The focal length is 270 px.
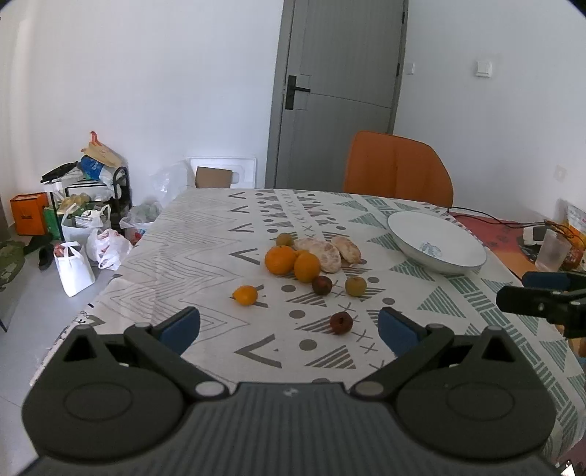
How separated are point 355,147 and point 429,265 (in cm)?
59.7

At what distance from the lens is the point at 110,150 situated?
1.488m

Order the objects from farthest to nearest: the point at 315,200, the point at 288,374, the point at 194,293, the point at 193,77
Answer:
1. the point at 193,77
2. the point at 315,200
3. the point at 194,293
4. the point at 288,374

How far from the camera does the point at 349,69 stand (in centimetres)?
152.3

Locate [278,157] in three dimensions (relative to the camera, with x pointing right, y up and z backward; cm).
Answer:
(-8.0, 58.3, -176.8)

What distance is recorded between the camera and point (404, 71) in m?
1.504

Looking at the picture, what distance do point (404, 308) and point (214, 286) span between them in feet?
0.805

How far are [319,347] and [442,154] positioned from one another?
1.426m

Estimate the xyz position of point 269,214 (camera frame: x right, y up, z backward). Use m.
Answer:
(-0.042, 0.060, -0.527)

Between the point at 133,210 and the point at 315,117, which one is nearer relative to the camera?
the point at 133,210

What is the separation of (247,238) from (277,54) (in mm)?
1555

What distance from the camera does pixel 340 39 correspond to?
140.4cm

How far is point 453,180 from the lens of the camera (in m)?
1.208

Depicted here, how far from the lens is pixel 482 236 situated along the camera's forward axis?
0.589 metres

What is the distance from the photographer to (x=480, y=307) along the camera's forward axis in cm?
33.5

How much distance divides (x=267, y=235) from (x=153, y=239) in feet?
0.621

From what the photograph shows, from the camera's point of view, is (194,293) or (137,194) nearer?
(194,293)

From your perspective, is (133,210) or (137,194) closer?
(133,210)

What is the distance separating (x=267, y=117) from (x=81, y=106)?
54.73 inches

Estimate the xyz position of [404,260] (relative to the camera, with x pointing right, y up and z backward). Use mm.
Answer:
(192, -25, -432)

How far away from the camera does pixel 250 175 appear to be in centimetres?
178.2

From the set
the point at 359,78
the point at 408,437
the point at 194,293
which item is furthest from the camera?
the point at 359,78

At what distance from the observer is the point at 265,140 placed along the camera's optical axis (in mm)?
1708
